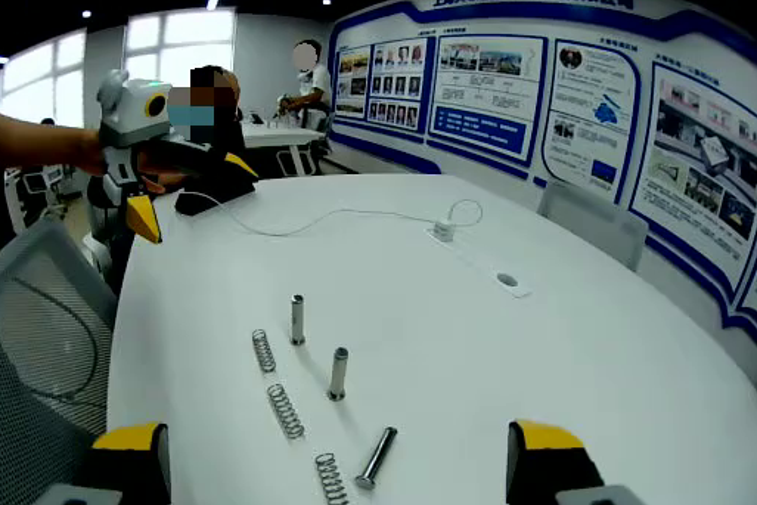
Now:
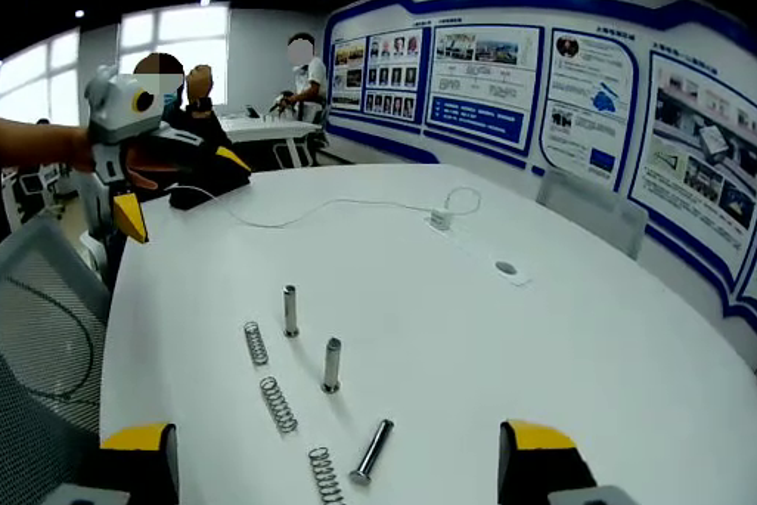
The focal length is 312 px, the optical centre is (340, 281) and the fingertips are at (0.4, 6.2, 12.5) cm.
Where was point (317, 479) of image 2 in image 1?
[324, 483]
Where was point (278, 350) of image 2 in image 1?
[284, 358]
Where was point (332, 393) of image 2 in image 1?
[338, 400]
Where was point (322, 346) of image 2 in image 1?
[330, 354]
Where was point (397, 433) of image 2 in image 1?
[401, 440]
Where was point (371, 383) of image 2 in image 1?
[376, 390]
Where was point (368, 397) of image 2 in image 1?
[373, 404]
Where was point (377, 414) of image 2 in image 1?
[381, 421]
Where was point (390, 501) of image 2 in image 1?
out of view
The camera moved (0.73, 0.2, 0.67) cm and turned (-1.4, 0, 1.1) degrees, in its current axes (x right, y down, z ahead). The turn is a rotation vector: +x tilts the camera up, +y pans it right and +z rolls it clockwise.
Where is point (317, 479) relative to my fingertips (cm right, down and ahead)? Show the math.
In image 1: (324, 483)
Lens distortion: too large to triangulate
Estimated depth ≈ 19.8 cm
Right of the camera ≈ -1.6 cm
Down from the camera ≈ 14.7 cm
From the fingertips = (right, down, depth) - fingertips = (-1.6, 14.7, 19.8) - (0.4, 6.2, 12.5) = (-2.0, 8.5, 7.3) cm
Between the fingers? no
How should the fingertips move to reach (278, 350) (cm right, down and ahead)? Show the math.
In image 1: (284, 358)
Lens distortion: small
Without the rotation = (284, 358) rotated by (1.4, 0, -1.1) degrees = (286, 351)
Shift in x = 286 - 278 = 8 px, too small to triangulate
Estimated depth ≈ 30.8 cm
Right of the camera ≈ -6.3 cm
Down from the camera ≈ 7.1 cm
From the fingertips = (right, down, depth) - fingertips = (-6.3, 7.1, 30.8) - (0.4, 6.2, 12.5) = (-6.7, 0.9, 18.3) cm
Between the fingers? no
